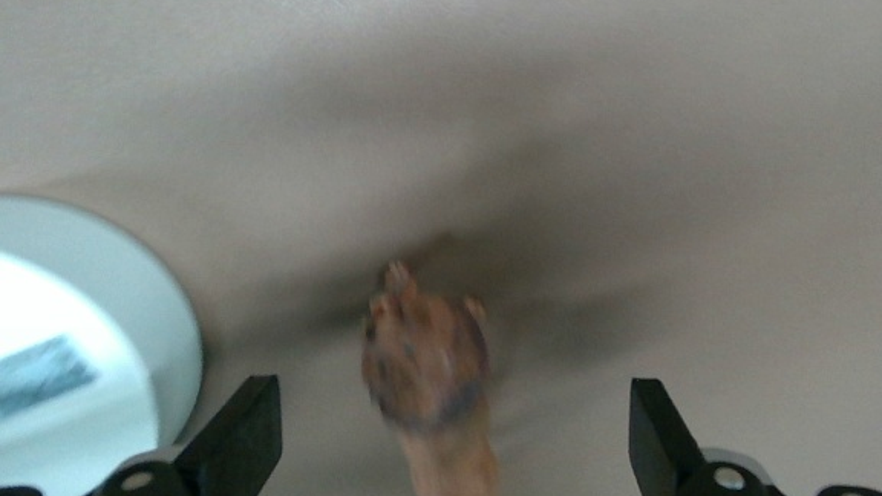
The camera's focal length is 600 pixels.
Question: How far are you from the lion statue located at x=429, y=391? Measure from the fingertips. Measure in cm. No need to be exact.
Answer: 1 centimeter

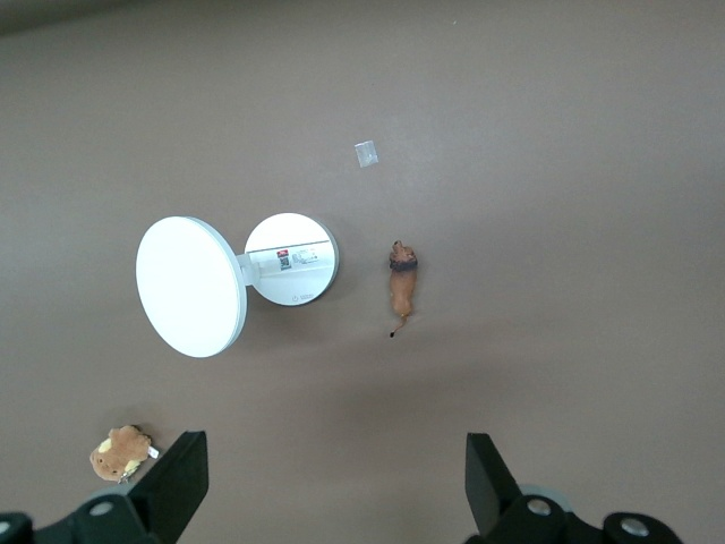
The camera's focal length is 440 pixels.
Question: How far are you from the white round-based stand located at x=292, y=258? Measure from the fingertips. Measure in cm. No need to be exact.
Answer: 41 centimeters

